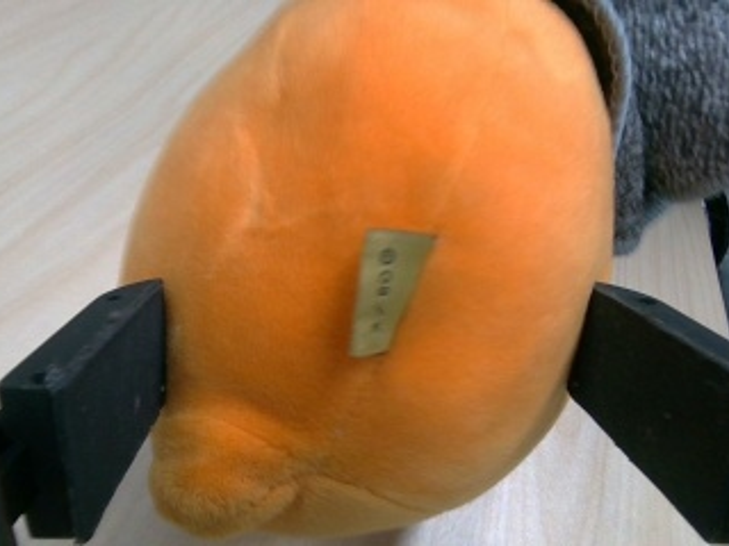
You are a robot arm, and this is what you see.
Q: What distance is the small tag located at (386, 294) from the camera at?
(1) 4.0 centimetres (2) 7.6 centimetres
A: (2) 7.6 centimetres
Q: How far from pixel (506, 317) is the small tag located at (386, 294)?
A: 2.0 centimetres.
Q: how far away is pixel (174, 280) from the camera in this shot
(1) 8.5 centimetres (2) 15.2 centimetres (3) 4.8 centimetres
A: (1) 8.5 centimetres
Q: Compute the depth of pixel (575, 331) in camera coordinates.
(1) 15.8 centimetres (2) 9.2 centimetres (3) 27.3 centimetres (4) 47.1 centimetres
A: (2) 9.2 centimetres
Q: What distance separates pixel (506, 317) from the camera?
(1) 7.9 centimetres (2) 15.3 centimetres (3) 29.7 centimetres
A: (1) 7.9 centimetres
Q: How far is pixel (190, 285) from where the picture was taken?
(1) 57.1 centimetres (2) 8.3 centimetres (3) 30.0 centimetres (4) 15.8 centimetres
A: (2) 8.3 centimetres
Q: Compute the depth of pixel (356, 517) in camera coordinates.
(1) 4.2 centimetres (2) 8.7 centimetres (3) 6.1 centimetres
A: (2) 8.7 centimetres
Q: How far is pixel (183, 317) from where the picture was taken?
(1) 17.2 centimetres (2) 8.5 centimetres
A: (2) 8.5 centimetres
